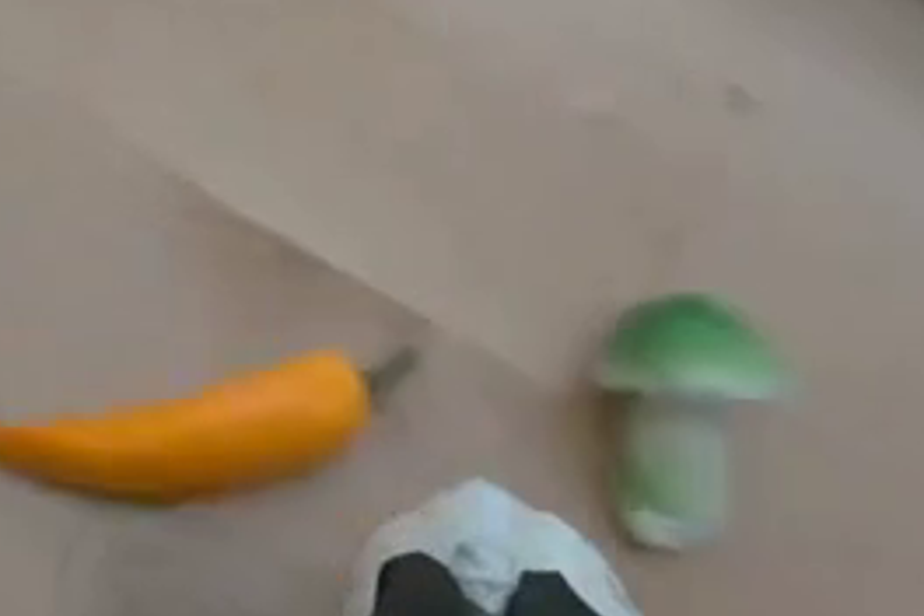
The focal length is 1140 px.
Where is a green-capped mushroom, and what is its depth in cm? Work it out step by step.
Position in the image: (680, 414)
Edge pixels: (687, 295), (687, 544)
Size in the image = 544 - 295 = 249 px
True size ≈ 3.9 cm
Distance = focal length * true size / size in the image = 1140 * 3.9 / 249 = 17.9 cm
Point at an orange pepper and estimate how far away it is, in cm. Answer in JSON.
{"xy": [176, 435], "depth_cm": 15.3}
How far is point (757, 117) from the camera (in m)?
0.201
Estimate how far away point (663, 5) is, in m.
0.202
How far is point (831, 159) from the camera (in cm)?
20.2
